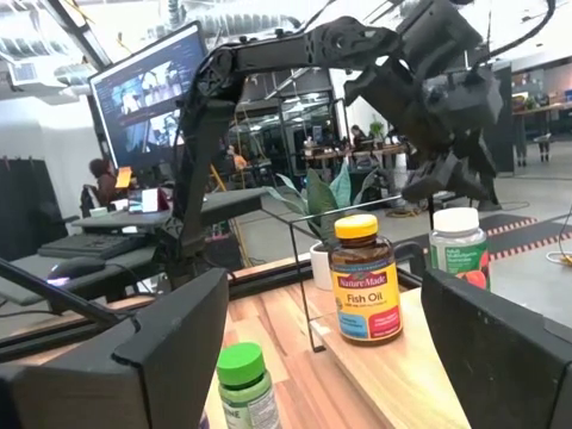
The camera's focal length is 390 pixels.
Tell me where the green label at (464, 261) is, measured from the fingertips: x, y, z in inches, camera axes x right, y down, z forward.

[7.3, 1.3, 13.1]

